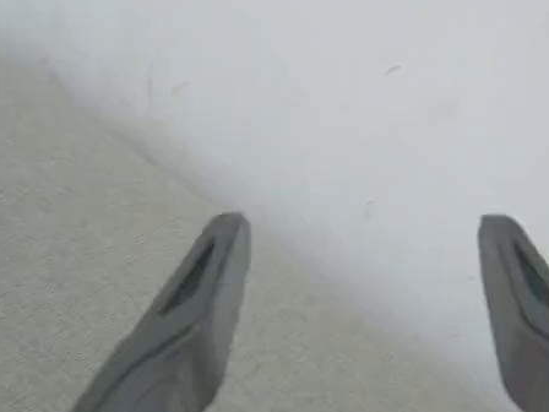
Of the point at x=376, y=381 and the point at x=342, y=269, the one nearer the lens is the point at x=376, y=381.
